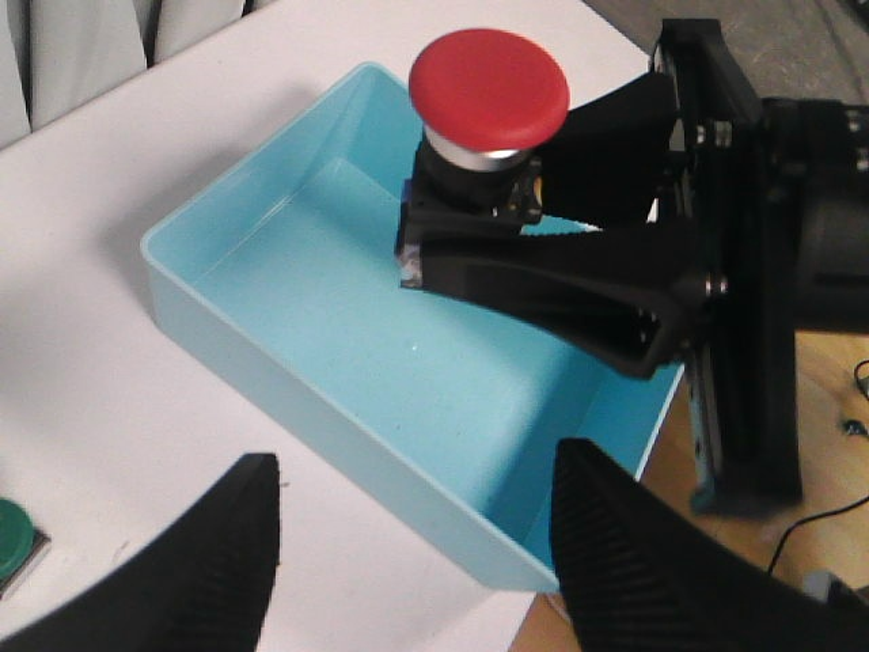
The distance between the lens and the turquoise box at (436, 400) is 0.49 m.
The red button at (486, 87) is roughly 0.04 m across.
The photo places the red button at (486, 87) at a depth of 0.15 m.
